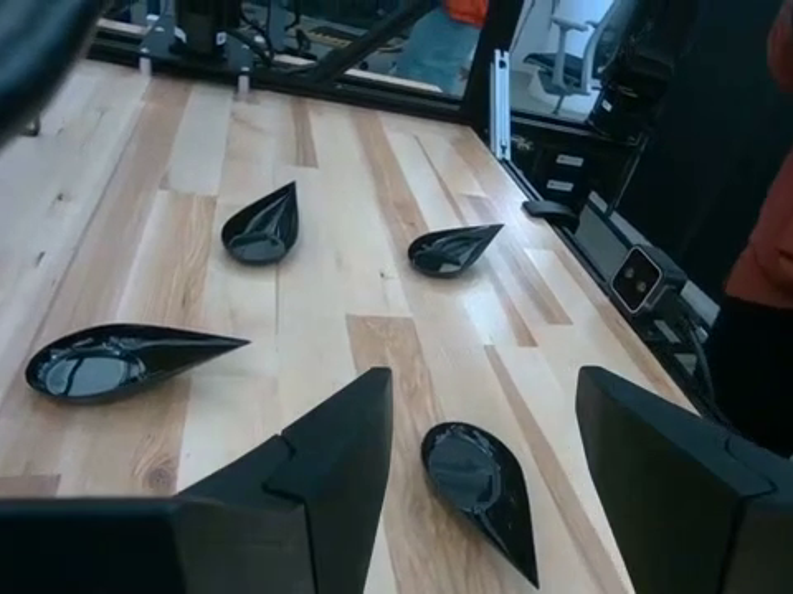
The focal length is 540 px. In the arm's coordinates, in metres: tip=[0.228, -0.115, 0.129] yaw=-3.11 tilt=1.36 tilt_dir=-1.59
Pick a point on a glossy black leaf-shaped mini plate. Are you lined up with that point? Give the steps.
Glossy black leaf-shaped mini plate: pixel (111, 360)
Spot straight below the gripper: below the image
Error right in the image ~ -0.147 m
Error up in the image ~ 0.121 m
Image right, in the arm's axes = (cos(yaw), sin(yaw)) = (cos(-3.11), sin(-3.11)) = (-1.000, -0.032)
Image up, in the arm's axes = (-sin(yaw), cos(yaw)) = (0.032, -1.000)
Move = error right * image right + error up * image up = -0.147 * (-1.000, -0.032) + 0.121 * (0.032, -1.000) = (0.151, -0.116) m
Target = tip + move = (0.228, -0.115) + (0.151, -0.116) = (0.379, -0.231) m
Length of the move = sqrt(0.151**2 + (-0.116)**2) = 0.190 m
Lined up (within 0.02 m)? 0.190 >= 0.02, so no
